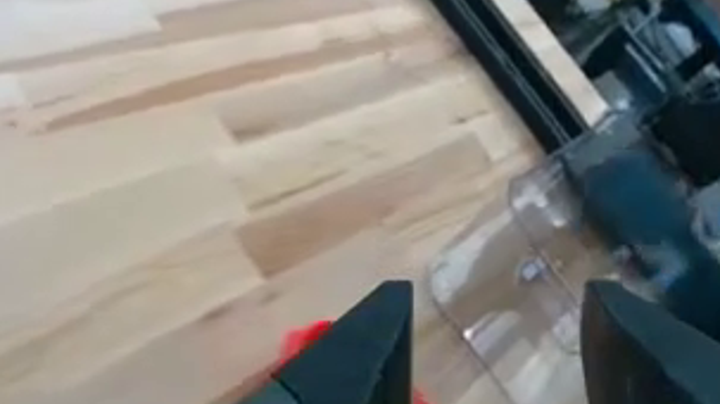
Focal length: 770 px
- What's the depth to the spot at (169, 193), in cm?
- 48.2 cm from the camera.
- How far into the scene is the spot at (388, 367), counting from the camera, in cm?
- Roughly 7.9 cm from the viewpoint.
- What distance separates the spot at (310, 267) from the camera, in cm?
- Close to 51.1 cm.
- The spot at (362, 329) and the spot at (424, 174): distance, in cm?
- Just about 54.8 cm.
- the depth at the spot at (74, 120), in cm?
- 47.2 cm or so.
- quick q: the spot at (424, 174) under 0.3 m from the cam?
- no
